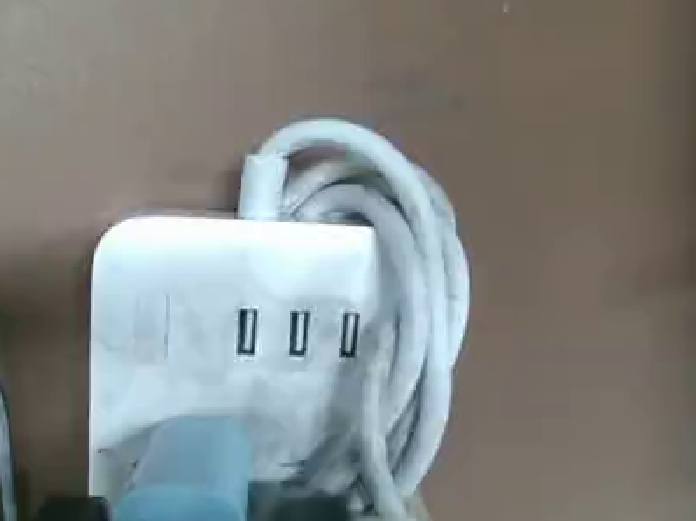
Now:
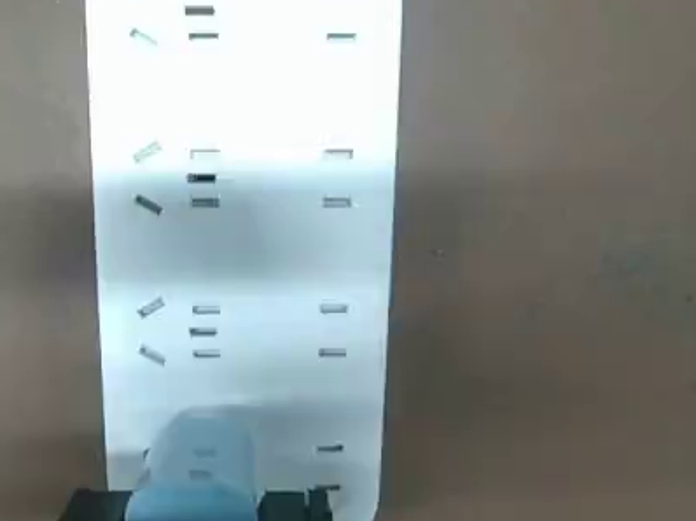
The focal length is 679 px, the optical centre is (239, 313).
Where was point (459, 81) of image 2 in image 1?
out of view
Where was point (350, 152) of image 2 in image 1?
out of view
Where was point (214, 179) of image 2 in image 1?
out of view
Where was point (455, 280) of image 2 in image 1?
out of view
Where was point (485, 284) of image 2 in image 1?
out of view
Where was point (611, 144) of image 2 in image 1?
out of view
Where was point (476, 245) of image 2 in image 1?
out of view
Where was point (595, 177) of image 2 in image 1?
out of view
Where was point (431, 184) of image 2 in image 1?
out of view
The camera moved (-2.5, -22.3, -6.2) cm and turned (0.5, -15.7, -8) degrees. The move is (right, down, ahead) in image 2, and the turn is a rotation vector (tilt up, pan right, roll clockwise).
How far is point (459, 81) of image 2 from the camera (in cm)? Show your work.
Match in image 1: out of view, so can't triangulate
Depth ~ 19.2 cm
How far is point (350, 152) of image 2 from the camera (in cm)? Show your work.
Match in image 1: out of view, so can't triangulate
Depth ~ 17.9 cm
